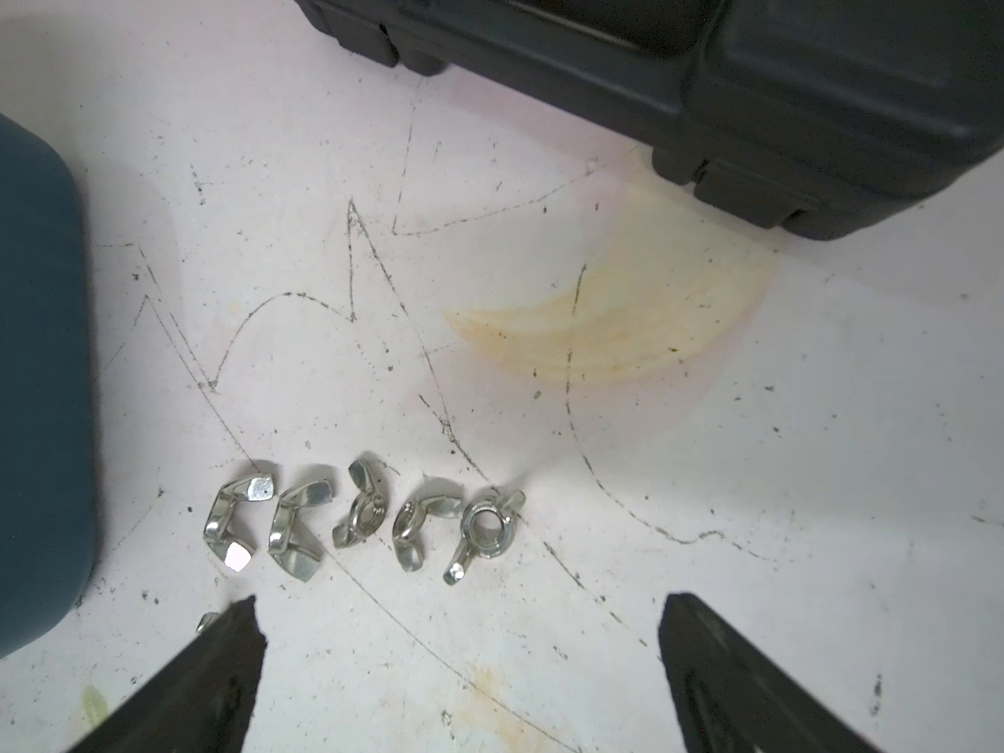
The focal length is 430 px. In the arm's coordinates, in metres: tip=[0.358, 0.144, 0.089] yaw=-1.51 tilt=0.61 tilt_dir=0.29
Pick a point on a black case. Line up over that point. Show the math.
Black case: at (820, 110)
Where the gripper would land: (490, 544)
Offset right in the picture ≈ 0.085 m
Offset up in the picture ≈ 0.111 m
Picture right, in the arm's axes = (cos(yaw), sin(yaw)) = (cos(-1.51), sin(-1.51)) = (0.061, -0.998)
Picture up, in the arm's axes = (-sin(yaw), cos(yaw)) = (0.998, 0.061)
Move = offset right * picture right + offset up * picture up = 0.085 * (0.061, -0.998) + 0.111 * (0.998, 0.061) = (0.116, -0.078) m
Goal = tip + move = (0.358, 0.144) + (0.116, -0.078) = (0.474, 0.066) m
Length of the move = sqrt(0.116^2 + (-0.078)^2) = 0.140 m
Lined up to begin with (within 0.02 m)? 0.140 >= 0.02, so no
